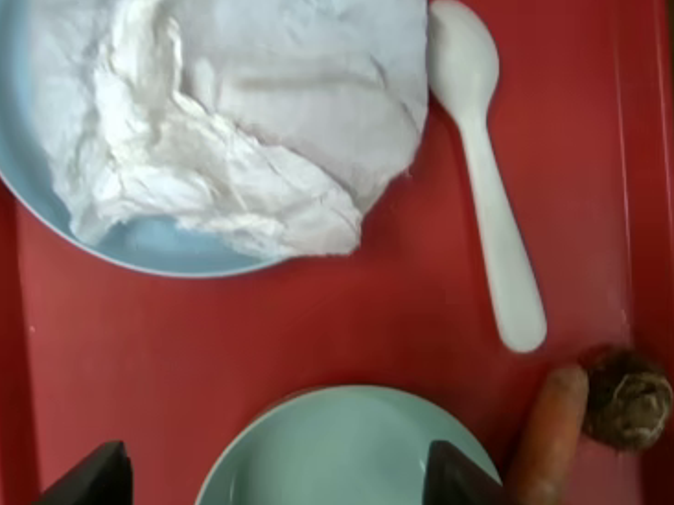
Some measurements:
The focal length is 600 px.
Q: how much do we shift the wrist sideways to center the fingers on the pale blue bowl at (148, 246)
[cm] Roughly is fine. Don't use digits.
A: Five centimetres to the left
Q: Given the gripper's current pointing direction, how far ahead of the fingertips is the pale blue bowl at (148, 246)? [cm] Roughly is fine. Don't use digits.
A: Fourteen centimetres
